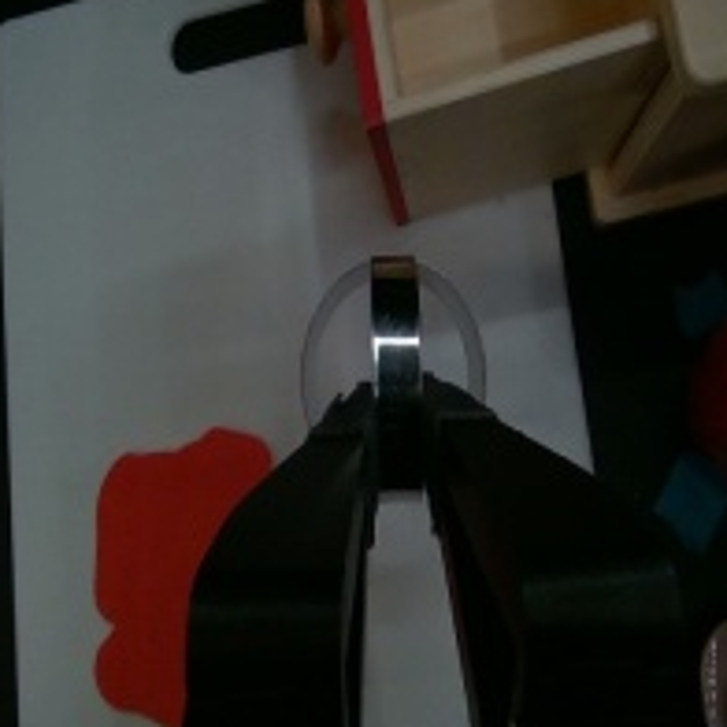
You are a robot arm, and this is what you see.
closer to camera: pixel (654, 476) or pixel (9, 354)? -> Pixel (654, 476).
Check whether the distance from the camera to pixel (580, 369) exceeds 500 mm. -> No.
Depth of pixel (309, 246) from the viewer? -> 273 mm.
Which one is more in the foreground, pixel (409, 554) or pixel (335, 573)? -> Pixel (335, 573).
For this image, is pixel (46, 250) less than 100 mm away from the camera? -> No.
Quick check: how far is pixel (46, 250) from pixel (335, 573)? -> 273 mm.
